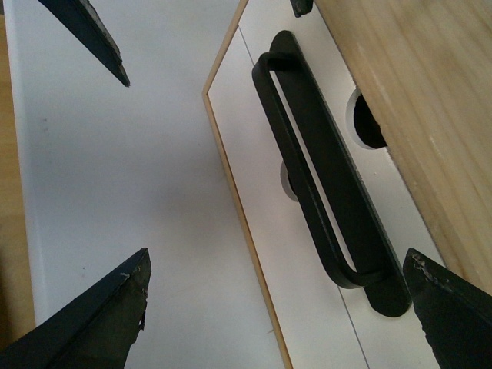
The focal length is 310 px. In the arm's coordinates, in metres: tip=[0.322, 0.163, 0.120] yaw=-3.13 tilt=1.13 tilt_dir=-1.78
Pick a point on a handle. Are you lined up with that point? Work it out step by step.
Handle: at (330, 177)
Going straight down, the gripper lands at: (149, 329)
Gap right in the picture ≈ 0.074 m
Gap up in the picture ≈ 0.080 m
Picture right, in the arm's axes = (cos(yaw), sin(yaw)) = (cos(-3.13), sin(-3.13)) = (-1.000, -0.012)
Picture up, in the arm's axes = (-sin(yaw), cos(yaw)) = (0.012, -1.000)
Move = gap right × picture right + gap up × picture up = 0.074 × (-1.000, -0.012) + 0.080 × (0.012, -1.000) = (-0.073, -0.081) m
Goal = tip + move = (0.322, 0.163) + (-0.073, -0.081) = (0.249, 0.082) m
Distance to move = √((-0.073)² + (-0.081)²) = 0.109 m
Lined up (within 0.02 m)? 0.109 ≥ 0.02, so no
